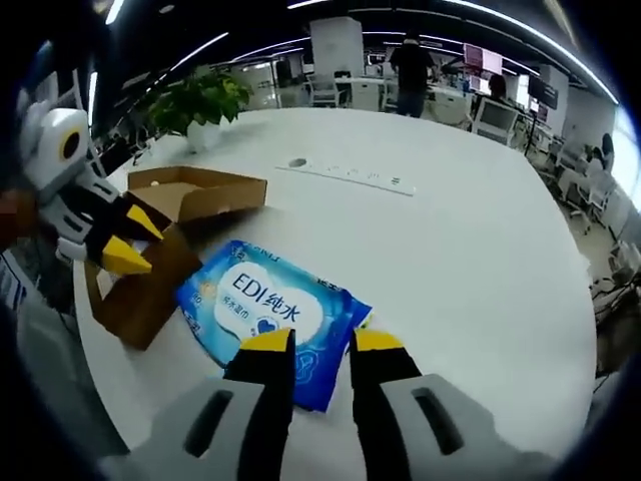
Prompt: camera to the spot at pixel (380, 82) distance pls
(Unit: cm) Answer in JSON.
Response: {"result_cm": 220}

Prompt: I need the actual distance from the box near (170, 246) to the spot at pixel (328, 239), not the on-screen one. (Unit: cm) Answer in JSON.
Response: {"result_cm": 20}

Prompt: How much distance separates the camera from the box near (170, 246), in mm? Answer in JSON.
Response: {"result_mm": 194}

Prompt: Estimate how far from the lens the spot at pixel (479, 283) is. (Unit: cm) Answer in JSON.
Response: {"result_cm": 20}

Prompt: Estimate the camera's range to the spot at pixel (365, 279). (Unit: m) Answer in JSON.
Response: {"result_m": 0.23}

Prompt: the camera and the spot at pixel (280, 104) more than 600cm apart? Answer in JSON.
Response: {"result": false}

